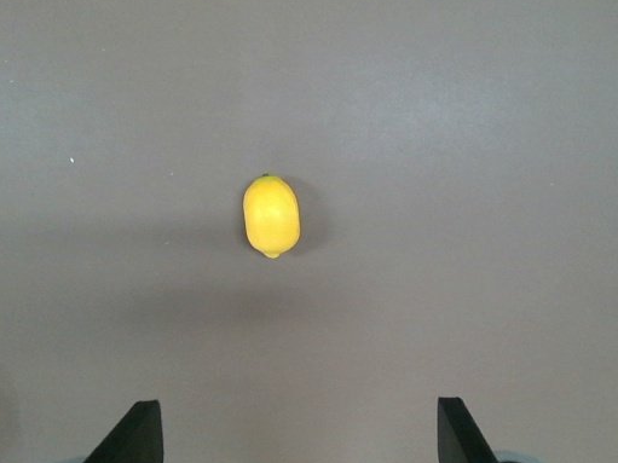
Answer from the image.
(1) Estimate the distance between the camera and the lemon.
Solution: 50.3 centimetres
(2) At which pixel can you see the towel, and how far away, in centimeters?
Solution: I don't see the towel anywhere in the frame.
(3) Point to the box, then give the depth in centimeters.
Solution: The camera can't see the box from here.
